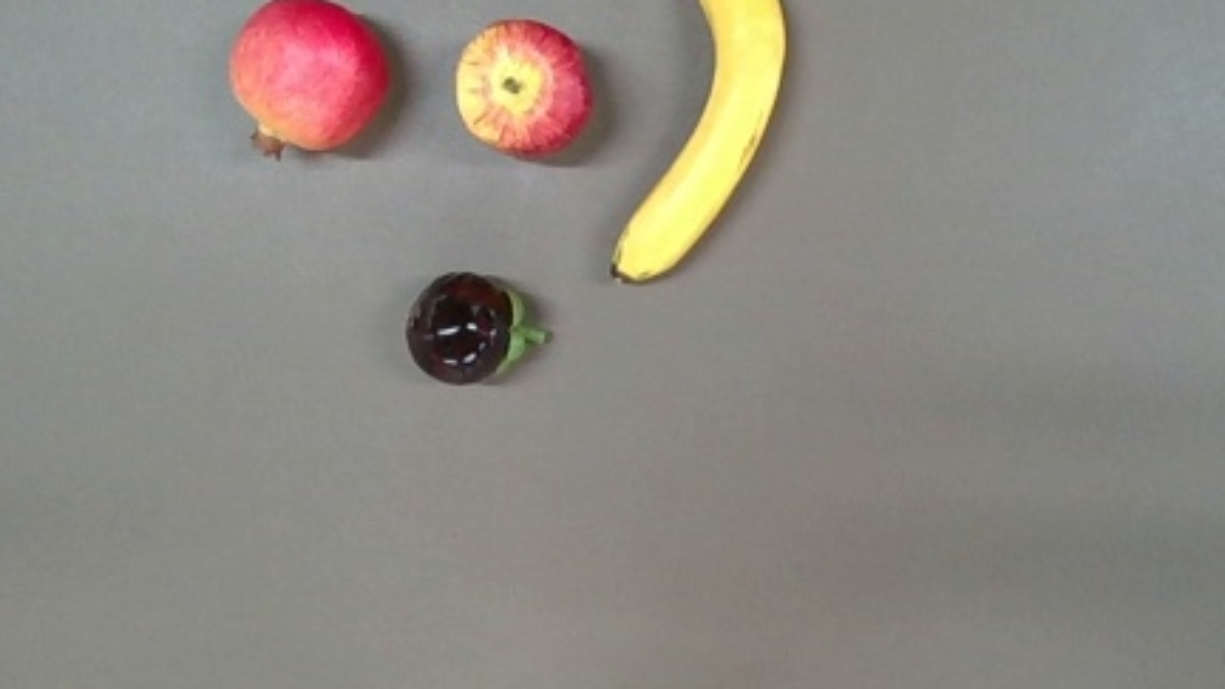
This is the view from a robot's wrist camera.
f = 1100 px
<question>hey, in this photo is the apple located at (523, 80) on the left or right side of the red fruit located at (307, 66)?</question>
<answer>Right.</answer>
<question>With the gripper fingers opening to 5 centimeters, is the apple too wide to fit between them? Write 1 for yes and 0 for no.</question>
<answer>1</answer>
